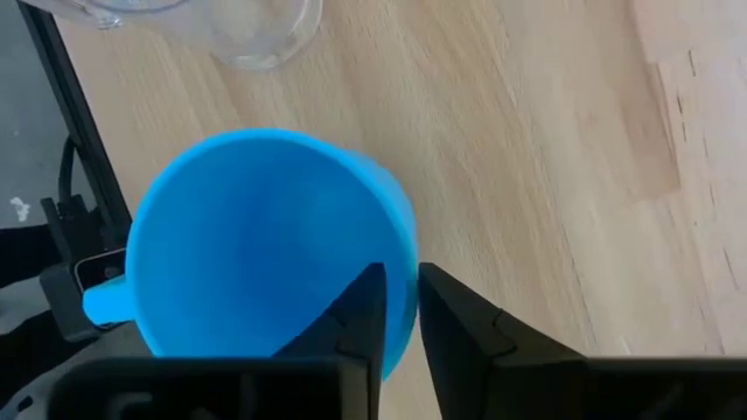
quick one: wrist camera frame, up or down for the fingers to point at the handle at pixel (107, 298)
(A) down
(B) up
-> A
How far forward must the end effector still travel before its fingertips draw level with the handle at pixel (107, 298)? A rough figure will do.
-> 14 millimetres
Would the cup at pixel (273, 210) remain out ahead of the end effector after it moves 70 millimetres forward?
(A) No
(B) Yes
-> A
I'm the arm. In my wrist camera, how far is the cup at pixel (273, 210) above or below where I'm pointing? A rough figure will do.
-> 1 millimetre up
